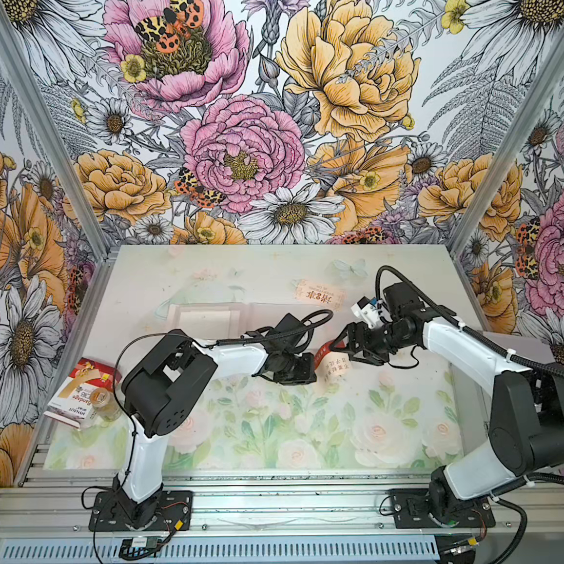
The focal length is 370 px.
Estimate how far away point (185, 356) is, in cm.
56.7
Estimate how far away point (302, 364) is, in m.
0.852
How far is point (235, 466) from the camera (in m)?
0.815
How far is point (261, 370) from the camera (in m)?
0.712
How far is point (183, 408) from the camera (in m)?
0.519
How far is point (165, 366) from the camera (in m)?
0.579
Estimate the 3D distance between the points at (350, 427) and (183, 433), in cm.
38.8
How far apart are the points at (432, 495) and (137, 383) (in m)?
0.575
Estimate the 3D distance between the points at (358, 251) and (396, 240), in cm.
13.7
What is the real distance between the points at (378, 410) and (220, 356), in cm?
50.7
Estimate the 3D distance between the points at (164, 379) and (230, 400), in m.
0.396
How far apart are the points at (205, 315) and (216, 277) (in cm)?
15.5
